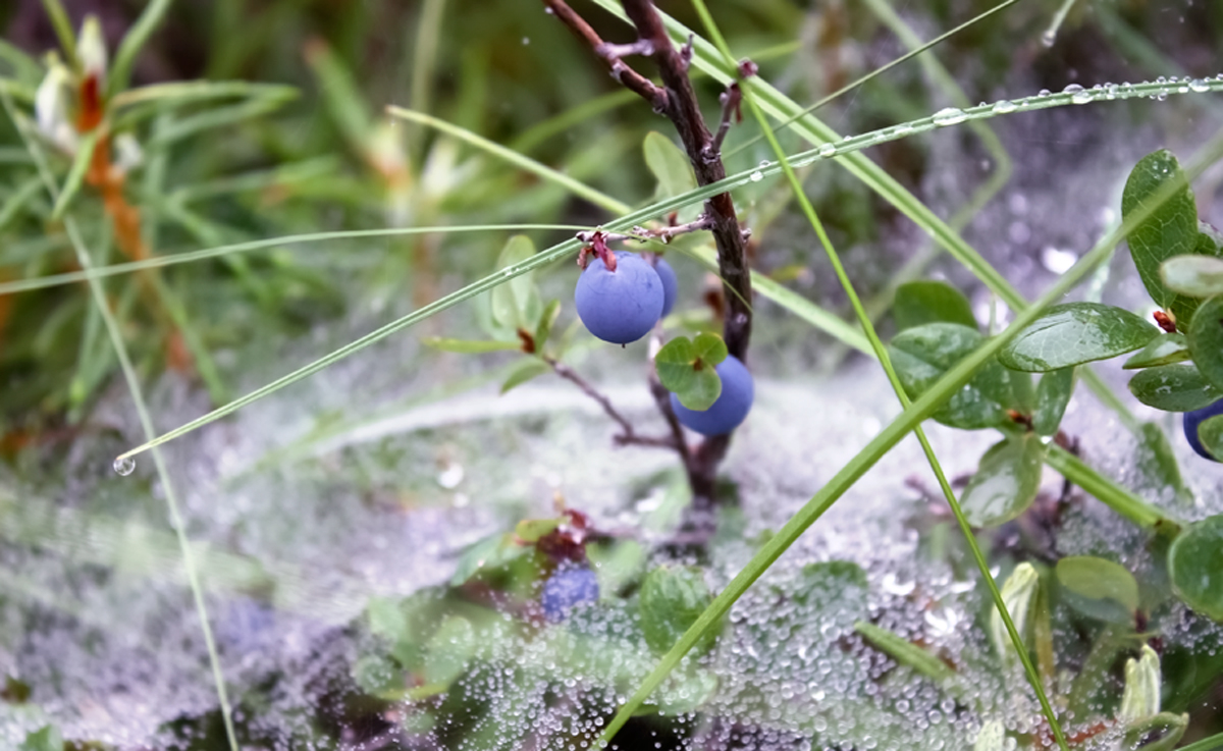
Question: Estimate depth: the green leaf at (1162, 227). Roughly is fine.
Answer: Its depth is about 10 centimeters.

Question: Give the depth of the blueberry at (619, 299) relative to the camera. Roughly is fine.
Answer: That's 9 centimeters.

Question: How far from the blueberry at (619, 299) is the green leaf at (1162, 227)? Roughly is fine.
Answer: They're about 5 centimeters apart.

